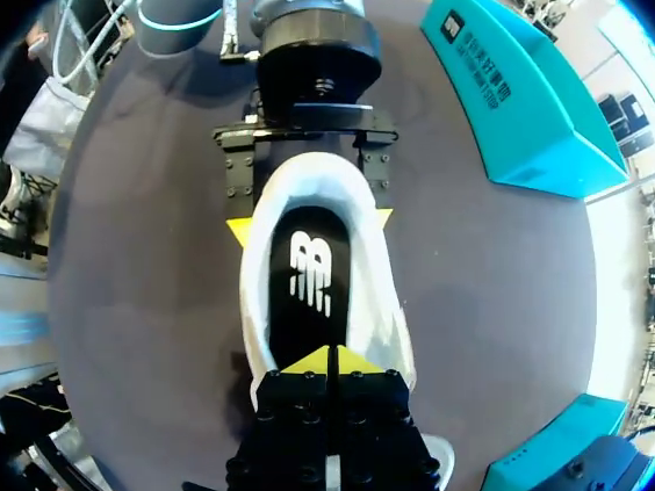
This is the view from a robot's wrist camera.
1. For this image, determine the depth of the black insole at [309, 280].
[1] 44 millimeters
[2] 172 millimeters
[3] 87 millimeters
[4] 342 millimeters
[2] 172 millimeters
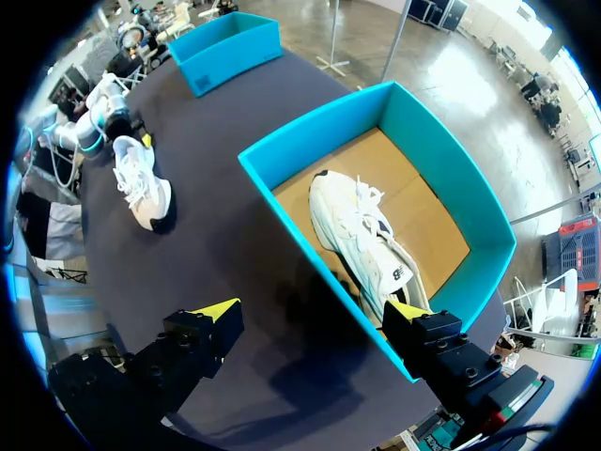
2. For this image, determine the depth of the white shoe at [362, 236].
[1] 123 millimeters
[2] 62 millimeters
[3] 243 millimeters
[3] 243 millimeters
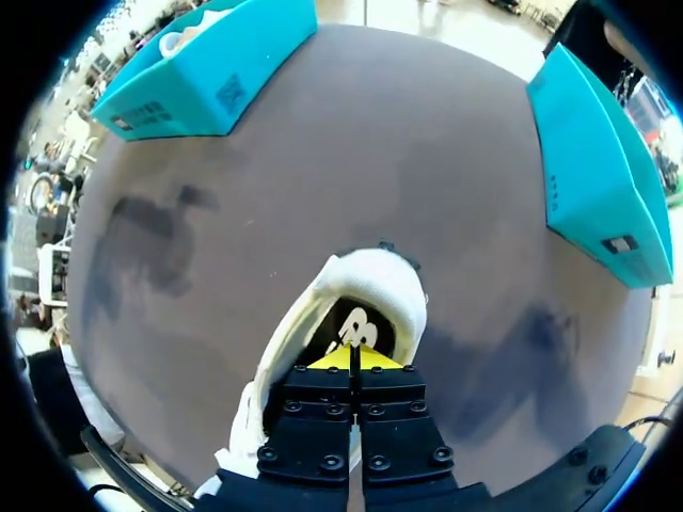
3. For this image, determine the depth of pixel [337, 130].
[1] 212 millimeters
[2] 109 millimeters
[1] 212 millimeters
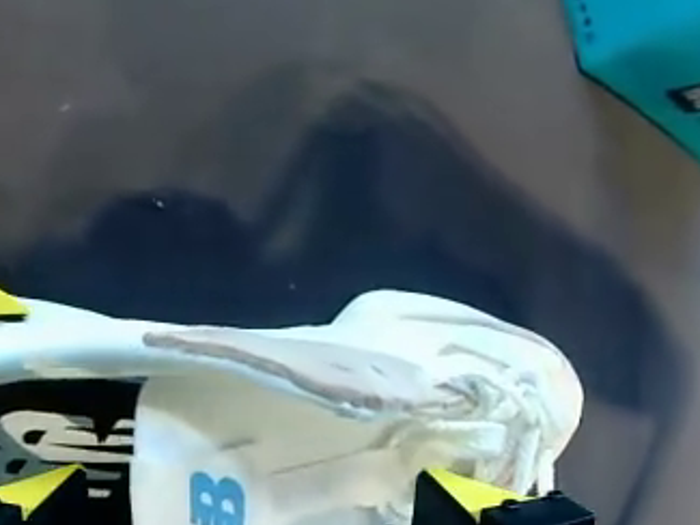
4. For this image, determine the depth of the dark insole at [42, 437].
[1] 230 millimeters
[2] 106 millimeters
[2] 106 millimeters
